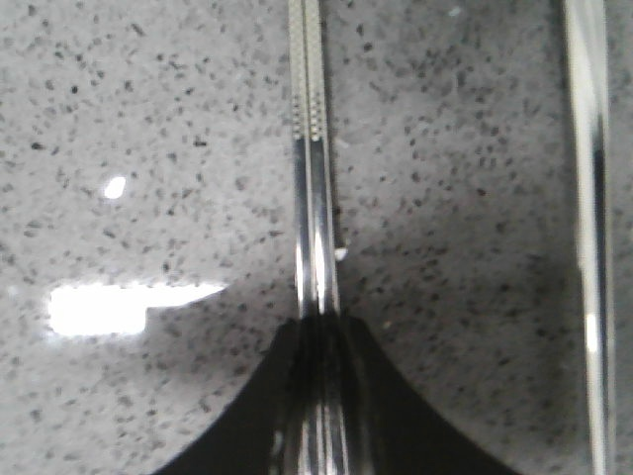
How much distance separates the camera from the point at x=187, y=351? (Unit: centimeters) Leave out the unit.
12.7

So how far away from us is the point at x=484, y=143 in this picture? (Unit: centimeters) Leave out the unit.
11.9

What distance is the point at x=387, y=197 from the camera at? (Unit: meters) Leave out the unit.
0.122

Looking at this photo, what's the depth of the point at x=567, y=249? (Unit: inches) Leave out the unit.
4.8

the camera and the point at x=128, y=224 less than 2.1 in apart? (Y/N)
N.

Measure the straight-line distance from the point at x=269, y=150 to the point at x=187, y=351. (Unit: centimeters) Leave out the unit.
5.6

